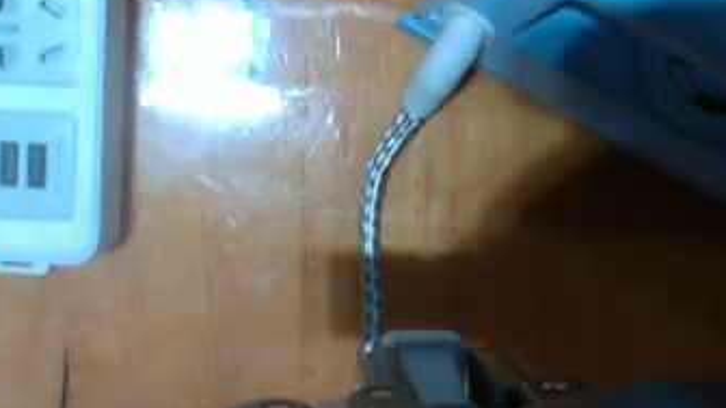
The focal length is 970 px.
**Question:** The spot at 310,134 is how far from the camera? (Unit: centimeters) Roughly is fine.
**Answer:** roughly 32 centimeters

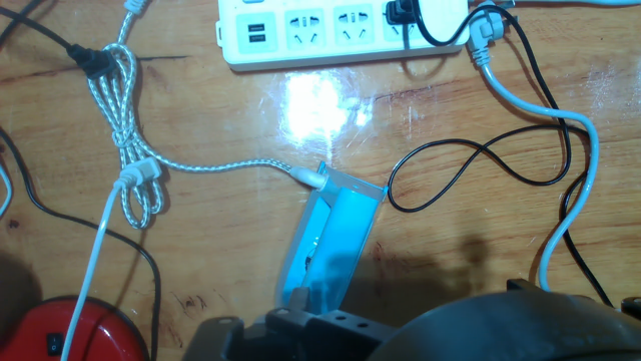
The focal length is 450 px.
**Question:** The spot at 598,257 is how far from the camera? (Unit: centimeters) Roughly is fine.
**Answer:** roughly 43 centimeters

